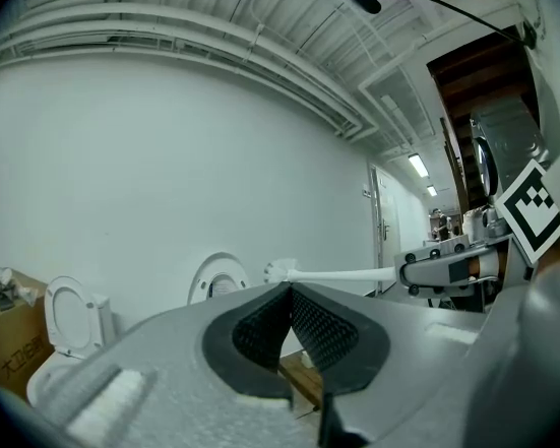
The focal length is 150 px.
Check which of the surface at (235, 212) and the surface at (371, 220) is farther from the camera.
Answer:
The surface at (371, 220) is further away.
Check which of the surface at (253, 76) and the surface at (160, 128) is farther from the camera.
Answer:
The surface at (253, 76) is further away.
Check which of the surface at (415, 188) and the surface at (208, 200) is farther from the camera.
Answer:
The surface at (415, 188) is further away.
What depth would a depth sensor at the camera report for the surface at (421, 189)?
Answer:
About 368.2cm from the camera.
